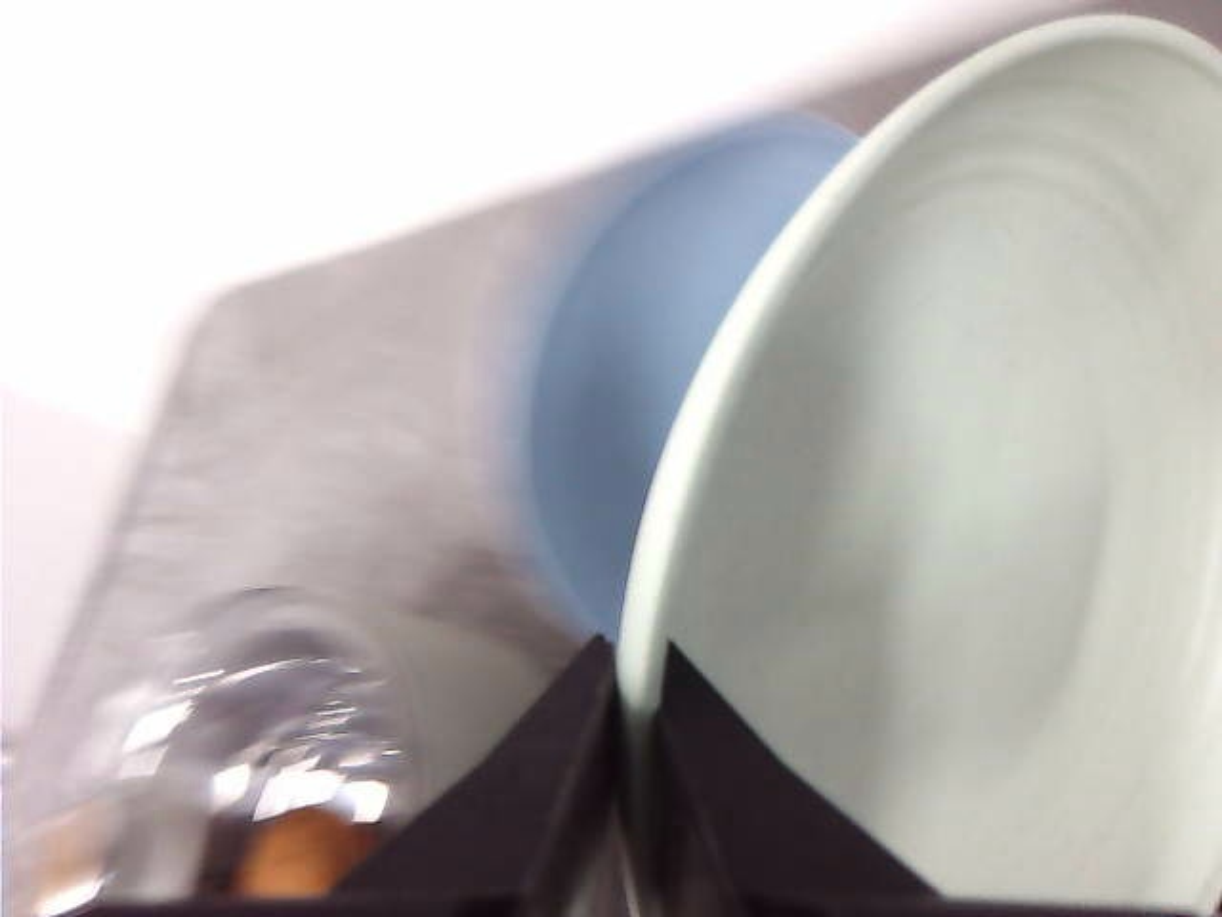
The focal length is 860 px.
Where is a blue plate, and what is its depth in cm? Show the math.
Position in the image: (642, 300)
Opposite edges: (536, 559), (748, 123)
Size in pixels = √((748 − 536)² + (559 − 123)²) = 485 px
Real size ≈ 15.9 cm
Distance = focal length × real size ÷ size in pixels = 860 × 15.9 ÷ 485 = 28.2 cm
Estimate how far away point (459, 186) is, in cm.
66.3
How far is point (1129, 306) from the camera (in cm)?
17.4
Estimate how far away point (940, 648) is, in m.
0.168
